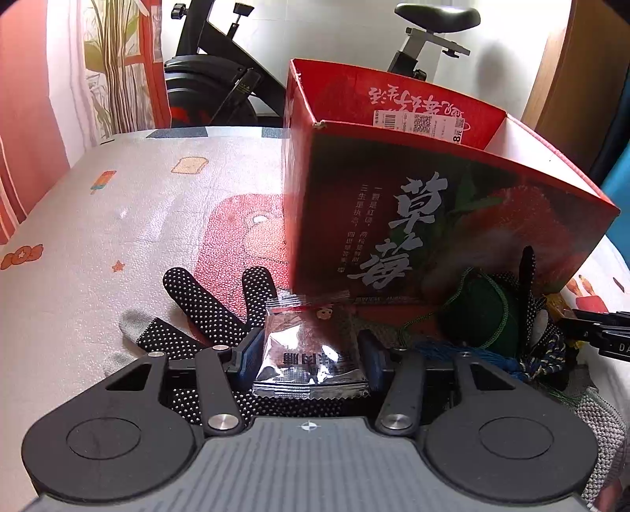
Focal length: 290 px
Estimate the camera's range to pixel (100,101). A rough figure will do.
Estimated at 0.34 meters.

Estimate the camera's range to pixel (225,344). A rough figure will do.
Estimated at 0.17 meters.

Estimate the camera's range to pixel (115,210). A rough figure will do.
Estimated at 0.25 meters.

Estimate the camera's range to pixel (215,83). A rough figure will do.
Estimated at 0.66 meters.

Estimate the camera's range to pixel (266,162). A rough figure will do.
Estimated at 0.35 meters.

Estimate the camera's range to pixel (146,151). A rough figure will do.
Estimated at 0.35 meters.

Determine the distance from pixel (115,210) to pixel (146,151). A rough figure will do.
Looks like 0.14 meters.

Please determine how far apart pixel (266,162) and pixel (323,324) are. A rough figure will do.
About 0.25 meters, straight-line.

